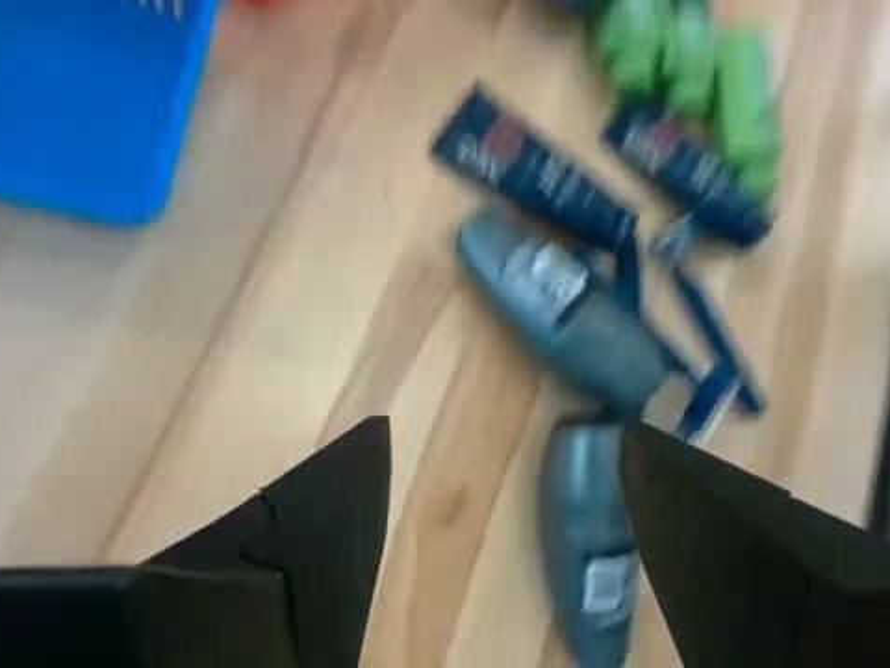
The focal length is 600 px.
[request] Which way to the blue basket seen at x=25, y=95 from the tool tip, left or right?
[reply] Left
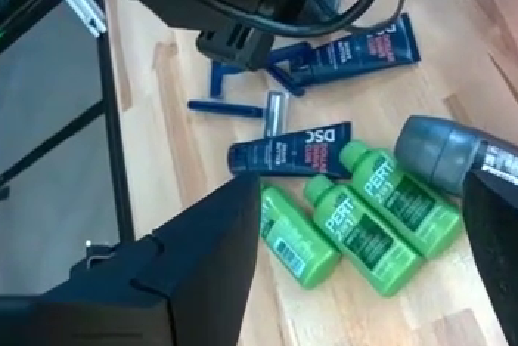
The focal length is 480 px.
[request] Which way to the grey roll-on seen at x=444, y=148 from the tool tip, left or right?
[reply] Right
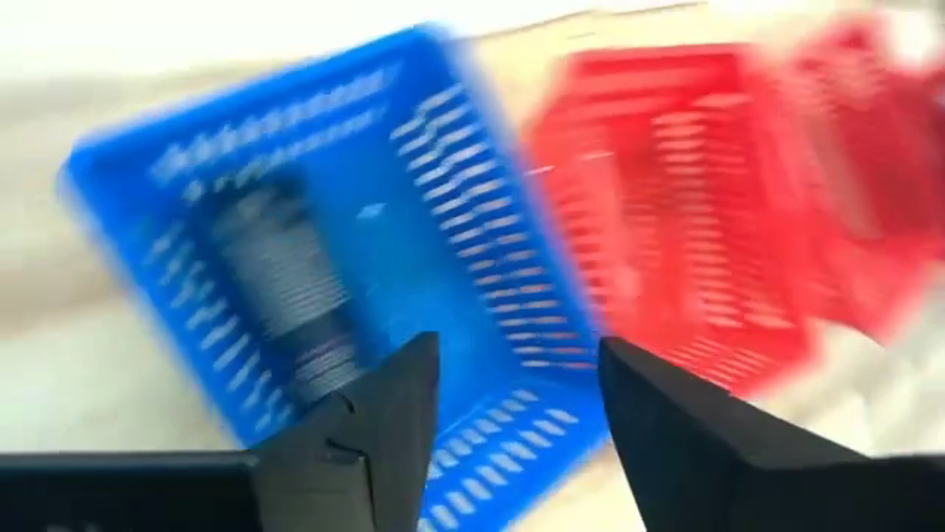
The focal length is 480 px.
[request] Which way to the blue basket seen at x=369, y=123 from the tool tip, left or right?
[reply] Left
